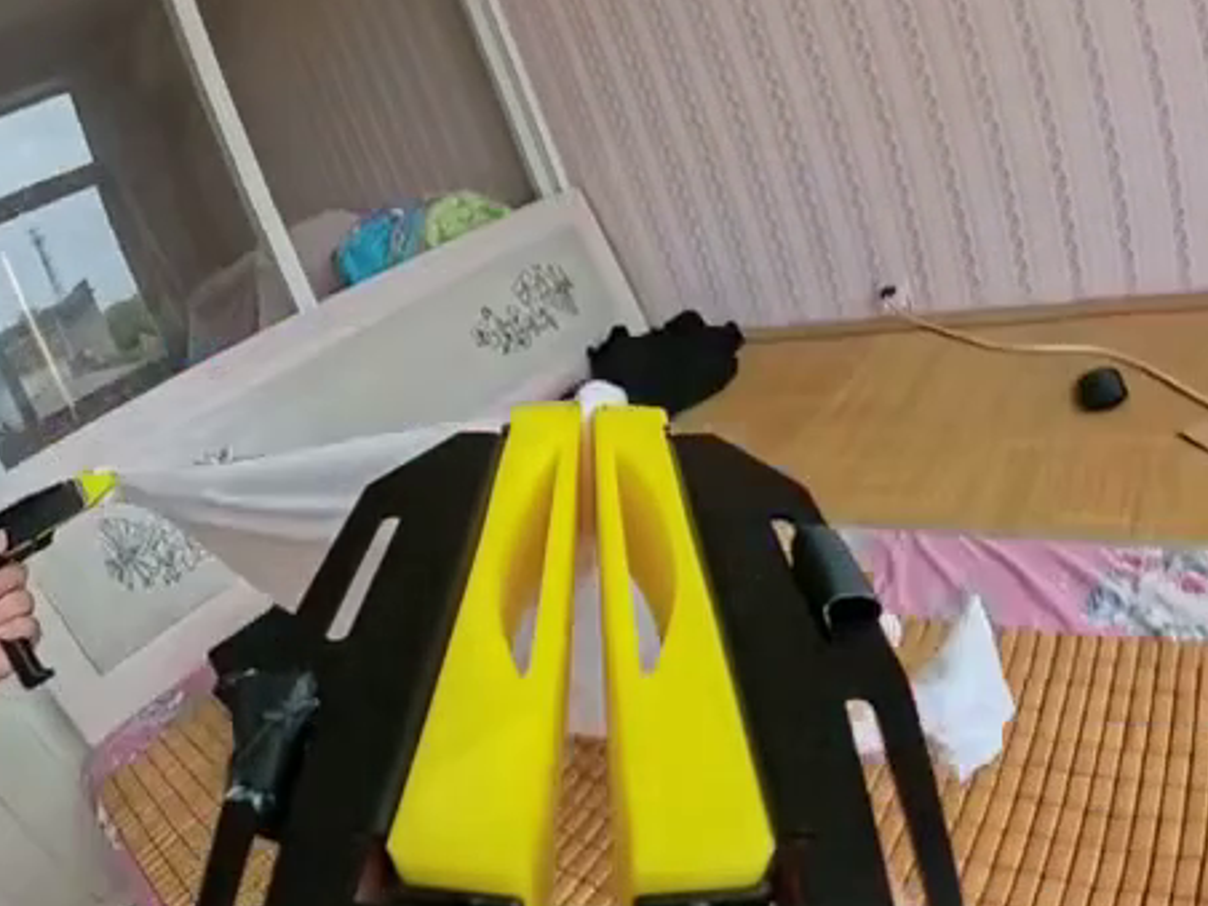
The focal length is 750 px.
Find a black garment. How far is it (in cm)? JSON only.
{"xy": [685, 356], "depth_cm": 180.6}
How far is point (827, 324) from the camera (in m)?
1.831
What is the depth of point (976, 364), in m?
1.336
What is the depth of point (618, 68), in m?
1.894
